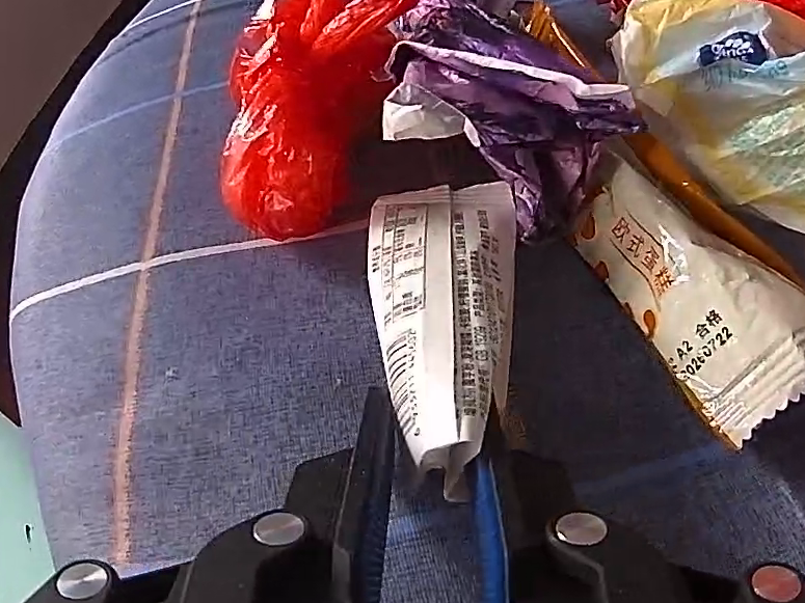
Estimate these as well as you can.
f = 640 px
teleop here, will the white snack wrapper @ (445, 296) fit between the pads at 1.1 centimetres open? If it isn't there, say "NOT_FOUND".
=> no
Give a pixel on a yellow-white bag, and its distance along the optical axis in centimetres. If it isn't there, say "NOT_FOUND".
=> (801, 119), 13.5 centimetres
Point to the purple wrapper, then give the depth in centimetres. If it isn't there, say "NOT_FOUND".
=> (510, 99), 14.0 centimetres
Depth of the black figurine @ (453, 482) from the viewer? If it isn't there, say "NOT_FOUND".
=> NOT_FOUND
